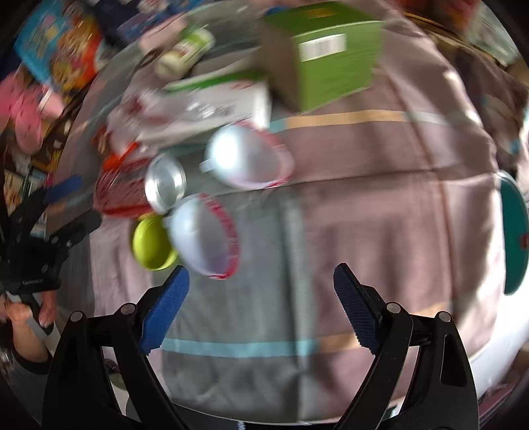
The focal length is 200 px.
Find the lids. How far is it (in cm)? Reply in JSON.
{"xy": [205, 238], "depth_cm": 17.9}
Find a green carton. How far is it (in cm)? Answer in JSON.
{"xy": [324, 49], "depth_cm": 11.3}
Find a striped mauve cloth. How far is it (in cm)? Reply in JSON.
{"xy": [380, 198], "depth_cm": 15.2}
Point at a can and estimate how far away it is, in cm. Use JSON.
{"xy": [132, 192], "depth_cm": 14.8}
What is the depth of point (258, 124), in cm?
16.5
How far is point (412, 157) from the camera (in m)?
0.15
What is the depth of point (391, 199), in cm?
14.9
